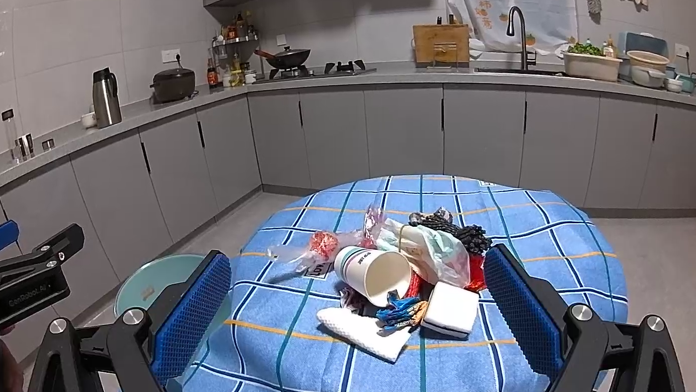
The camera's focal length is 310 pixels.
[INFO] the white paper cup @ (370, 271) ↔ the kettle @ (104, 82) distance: 55.2in
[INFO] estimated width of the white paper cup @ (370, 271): 2.3in
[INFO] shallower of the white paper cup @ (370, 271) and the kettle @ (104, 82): the white paper cup
